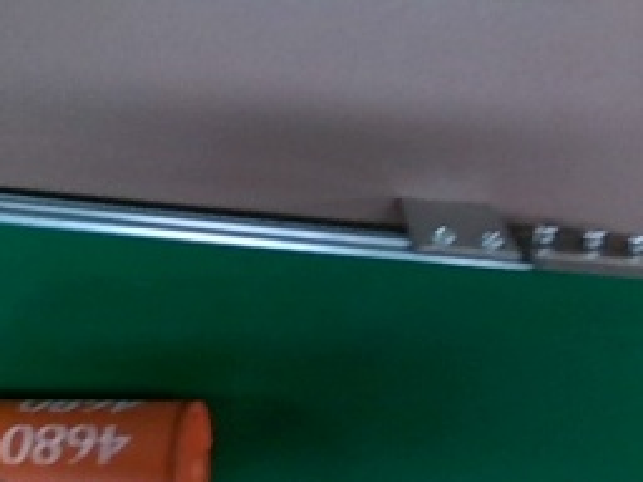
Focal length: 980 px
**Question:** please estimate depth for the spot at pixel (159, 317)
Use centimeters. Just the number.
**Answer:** 29.4

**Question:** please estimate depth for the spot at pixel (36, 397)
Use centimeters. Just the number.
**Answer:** 30.3

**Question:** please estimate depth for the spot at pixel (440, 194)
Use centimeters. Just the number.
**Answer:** 35.1

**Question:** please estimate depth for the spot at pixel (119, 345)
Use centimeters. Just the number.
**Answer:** 29.7

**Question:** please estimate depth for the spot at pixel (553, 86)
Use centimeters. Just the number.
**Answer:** 33.8

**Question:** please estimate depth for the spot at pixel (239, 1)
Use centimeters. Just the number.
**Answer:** 33.6

